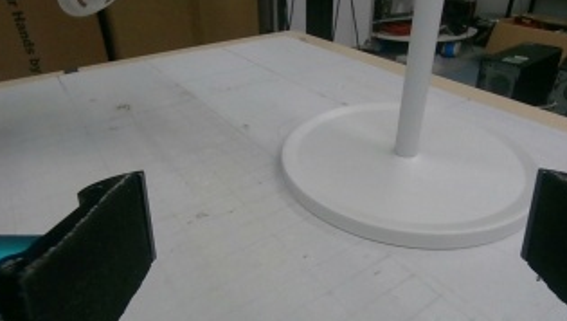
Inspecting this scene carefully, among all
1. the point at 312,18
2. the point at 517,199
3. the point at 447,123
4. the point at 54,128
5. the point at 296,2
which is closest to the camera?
the point at 517,199

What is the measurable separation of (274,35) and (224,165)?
461 millimetres

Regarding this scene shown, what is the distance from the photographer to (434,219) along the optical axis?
0.25 metres

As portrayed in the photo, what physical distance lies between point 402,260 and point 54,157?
0.31m

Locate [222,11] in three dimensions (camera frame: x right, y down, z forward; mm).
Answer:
(-275, -669, 1783)

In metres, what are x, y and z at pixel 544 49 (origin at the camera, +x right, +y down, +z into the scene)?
(1.137, -0.483, 1.672)

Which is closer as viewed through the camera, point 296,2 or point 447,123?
point 447,123

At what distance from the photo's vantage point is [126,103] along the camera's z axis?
46.5 cm

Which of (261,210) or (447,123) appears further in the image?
(447,123)

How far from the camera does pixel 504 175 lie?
29.0 cm

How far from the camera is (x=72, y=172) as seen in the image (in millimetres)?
336

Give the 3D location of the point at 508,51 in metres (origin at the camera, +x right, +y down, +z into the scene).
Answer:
(0.983, -0.476, 1.683)

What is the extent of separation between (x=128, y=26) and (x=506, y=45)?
2326mm

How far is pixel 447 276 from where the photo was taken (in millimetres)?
221

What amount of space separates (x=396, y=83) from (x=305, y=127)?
0.19 metres

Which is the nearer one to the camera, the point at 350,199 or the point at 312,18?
the point at 350,199

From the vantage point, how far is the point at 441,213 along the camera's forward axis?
0.833 ft

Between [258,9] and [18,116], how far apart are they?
1589 millimetres

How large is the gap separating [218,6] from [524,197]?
5.637 feet

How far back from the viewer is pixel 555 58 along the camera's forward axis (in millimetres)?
1626

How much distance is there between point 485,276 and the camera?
0.22m

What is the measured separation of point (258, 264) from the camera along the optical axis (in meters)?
0.24

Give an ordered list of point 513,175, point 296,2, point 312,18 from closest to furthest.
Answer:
point 513,175 → point 312,18 → point 296,2
